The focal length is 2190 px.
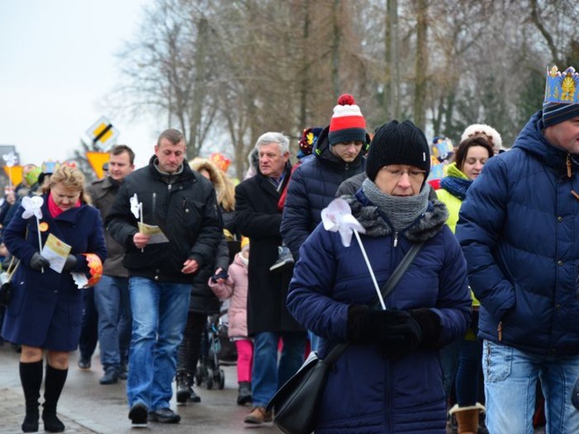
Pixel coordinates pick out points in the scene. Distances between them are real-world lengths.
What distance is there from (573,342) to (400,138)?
61.7 inches

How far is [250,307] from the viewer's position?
17540 millimetres

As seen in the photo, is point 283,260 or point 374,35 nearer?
point 283,260

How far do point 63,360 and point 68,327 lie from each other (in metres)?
0.28

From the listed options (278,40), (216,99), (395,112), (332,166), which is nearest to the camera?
(332,166)

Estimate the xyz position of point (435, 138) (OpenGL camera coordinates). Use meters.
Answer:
(1.88, 1.00, -28.14)

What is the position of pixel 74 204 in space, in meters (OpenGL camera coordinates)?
(-1.66, 0.09, -16.88)

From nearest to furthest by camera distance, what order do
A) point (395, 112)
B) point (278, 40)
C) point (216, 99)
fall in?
point (395, 112) < point (278, 40) < point (216, 99)

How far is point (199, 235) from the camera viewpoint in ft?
57.1

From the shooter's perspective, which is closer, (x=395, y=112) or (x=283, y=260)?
(x=283, y=260)

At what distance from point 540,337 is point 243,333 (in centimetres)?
922

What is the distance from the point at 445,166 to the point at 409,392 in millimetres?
11187

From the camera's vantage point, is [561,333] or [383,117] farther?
[383,117]

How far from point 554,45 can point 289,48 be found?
973 cm

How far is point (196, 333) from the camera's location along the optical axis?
20326 mm

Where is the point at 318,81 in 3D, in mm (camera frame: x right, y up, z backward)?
(703, 3253, -52416)

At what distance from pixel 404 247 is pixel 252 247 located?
8.79 meters

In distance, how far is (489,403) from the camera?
1043 cm

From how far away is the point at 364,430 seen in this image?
874 cm

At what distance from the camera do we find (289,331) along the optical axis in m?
17.3

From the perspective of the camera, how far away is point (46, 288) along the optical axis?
1638cm

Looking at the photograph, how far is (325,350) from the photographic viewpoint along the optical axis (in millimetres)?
8978

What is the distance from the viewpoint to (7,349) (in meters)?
28.4
